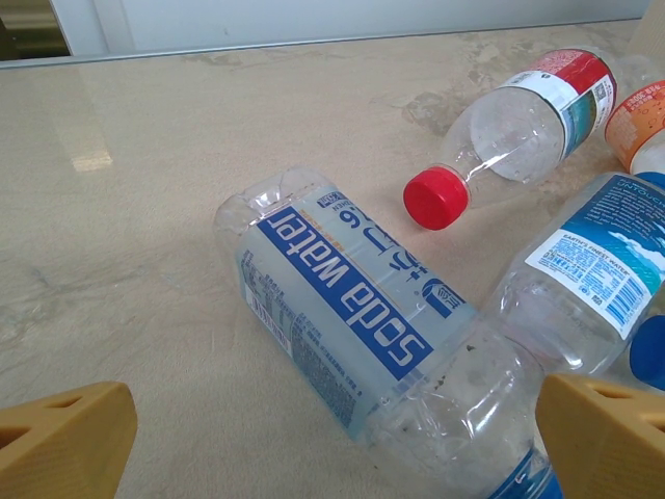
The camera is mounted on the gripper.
1. In the camera image, is it false that the red-capped bottle at (525, 120) isn't on the orange-labelled bottle at (644, 114)'s right?
1) yes 2) no
2) no
2. Which way, left or right, should a helper shove the red-capped bottle at (525, 120), as seen by the camera, so the gap between it and the gripper grows?
1) left 2) right
2) right
3. A gripper heading camera-right to come level with the orange-labelled bottle at (644, 114) halts here. Which error is this, stopped short or overshot?
1) stopped short 2) overshot
1) stopped short
